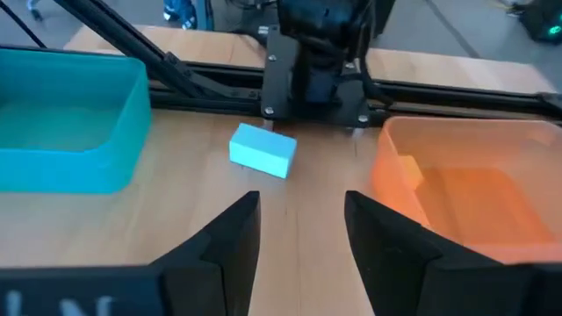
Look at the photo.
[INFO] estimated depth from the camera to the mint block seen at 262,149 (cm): 28
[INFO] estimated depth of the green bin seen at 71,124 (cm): 31
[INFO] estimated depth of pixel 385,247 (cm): 8
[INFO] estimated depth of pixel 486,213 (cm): 29
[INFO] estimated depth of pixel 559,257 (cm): 25
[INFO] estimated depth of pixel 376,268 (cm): 8
